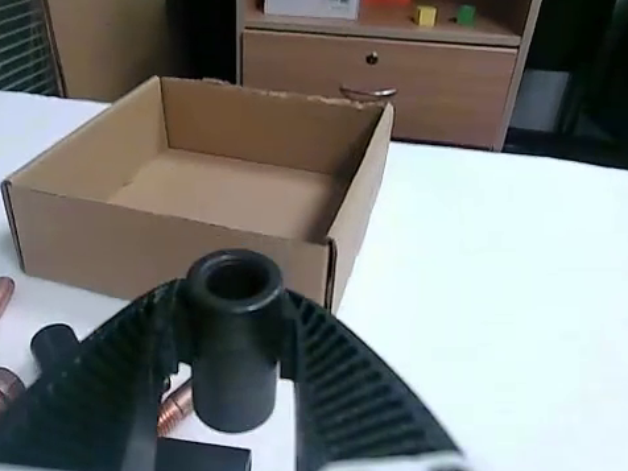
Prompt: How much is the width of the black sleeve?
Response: 1.8 centimetres

